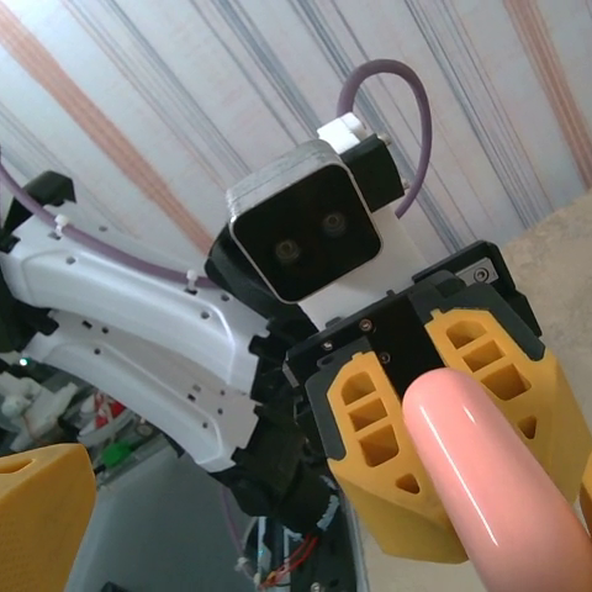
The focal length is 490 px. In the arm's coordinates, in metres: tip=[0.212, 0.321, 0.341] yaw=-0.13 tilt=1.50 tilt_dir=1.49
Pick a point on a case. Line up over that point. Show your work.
Case: at (496, 481)
Spot straight below the gripper: (446, 579)
Offset right in the picture ≈ 0.024 m
Offset up in the picture ≈ -0.002 m
Picture right, in the arm's axes = (cos(yaw), sin(yaw)) = (cos(-0.13), sin(-0.13)) = (0.992, -0.130)
Picture up, in the arm's axes = (-sin(yaw), cos(yaw)) = (0.130, 0.992)
Move = offset right · picture right + offset up · picture up = 0.024 · (0.992, -0.130) + (-0.002) · (0.130, 0.992) = (0.024, -0.005) m
New position = tip + move = (0.212, 0.321) + (0.024, -0.005) = (0.236, 0.316) m
Length of the move = √(0.024² + (-0.005)²) = 0.025 m
Lined up before the move (within 0.02 m)? 0.025 ≥ 0.02, so no
